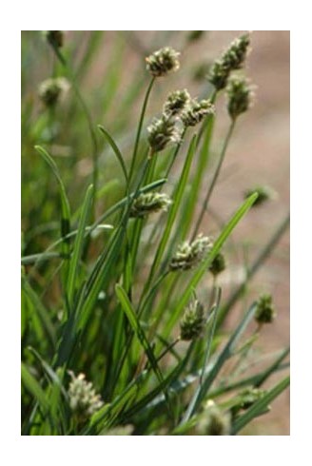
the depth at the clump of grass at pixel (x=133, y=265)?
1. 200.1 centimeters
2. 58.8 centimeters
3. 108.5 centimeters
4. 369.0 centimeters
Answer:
2
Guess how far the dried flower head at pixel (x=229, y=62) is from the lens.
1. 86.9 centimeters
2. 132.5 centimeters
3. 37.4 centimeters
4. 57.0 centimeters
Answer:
4
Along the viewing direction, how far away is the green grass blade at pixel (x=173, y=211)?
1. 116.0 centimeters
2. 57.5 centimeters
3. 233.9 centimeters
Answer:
2
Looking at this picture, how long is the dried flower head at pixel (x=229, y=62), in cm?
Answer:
2.3 centimeters
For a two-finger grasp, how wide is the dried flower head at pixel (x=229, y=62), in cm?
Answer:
0.8 centimeters
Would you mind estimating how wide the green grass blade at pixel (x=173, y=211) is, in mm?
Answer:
3 millimeters
